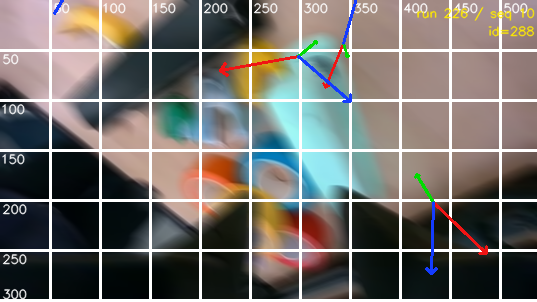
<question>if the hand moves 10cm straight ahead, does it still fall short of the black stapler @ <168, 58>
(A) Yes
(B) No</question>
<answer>B</answer>
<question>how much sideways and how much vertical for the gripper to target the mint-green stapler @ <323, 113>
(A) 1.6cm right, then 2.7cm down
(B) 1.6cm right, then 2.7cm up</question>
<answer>B</answer>
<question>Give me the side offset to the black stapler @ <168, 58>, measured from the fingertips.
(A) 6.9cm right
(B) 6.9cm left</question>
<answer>B</answer>
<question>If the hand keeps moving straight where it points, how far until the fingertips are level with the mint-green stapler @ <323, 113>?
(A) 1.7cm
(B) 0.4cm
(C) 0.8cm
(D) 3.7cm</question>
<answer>D</answer>
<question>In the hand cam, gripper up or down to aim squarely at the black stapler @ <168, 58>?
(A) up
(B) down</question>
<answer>A</answer>
